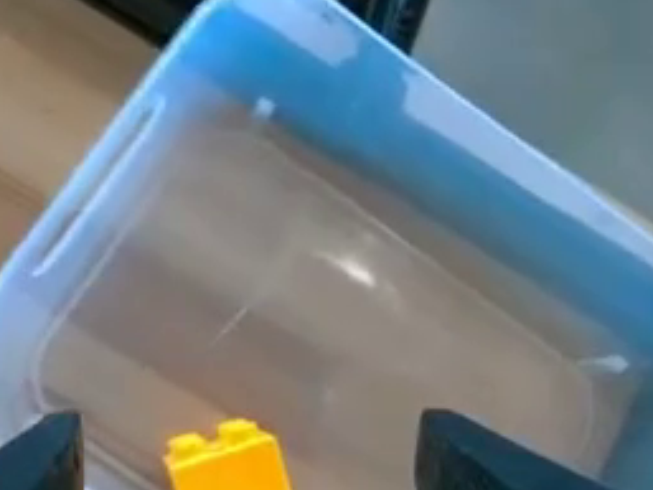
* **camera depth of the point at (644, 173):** 134 centimetres
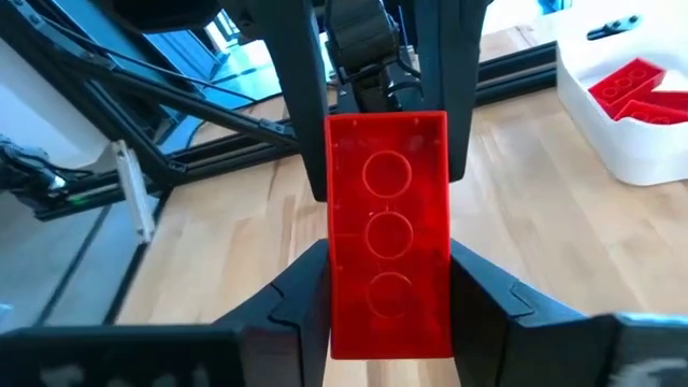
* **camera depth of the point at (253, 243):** 45 centimetres
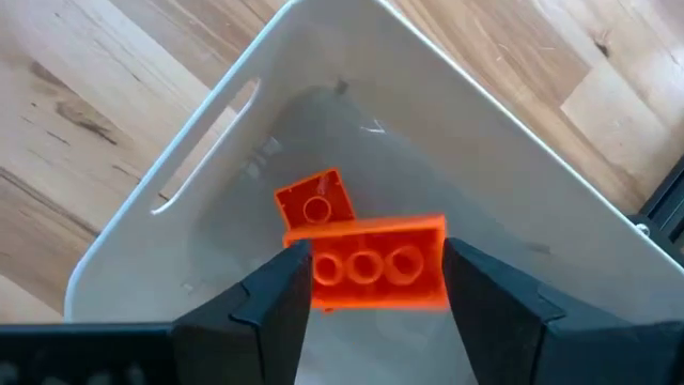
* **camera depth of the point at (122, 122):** 17 centimetres
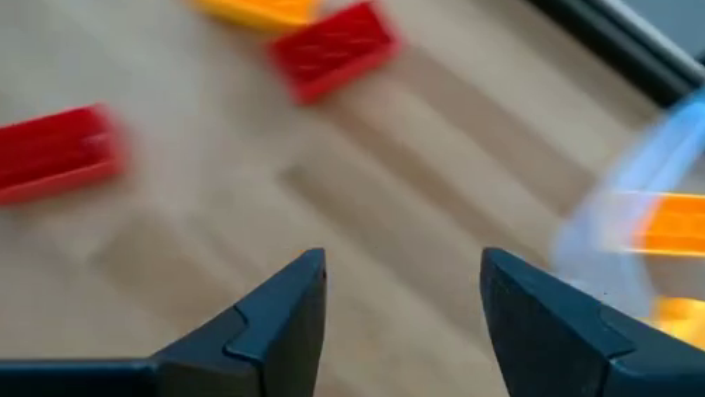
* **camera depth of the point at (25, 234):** 23 centimetres
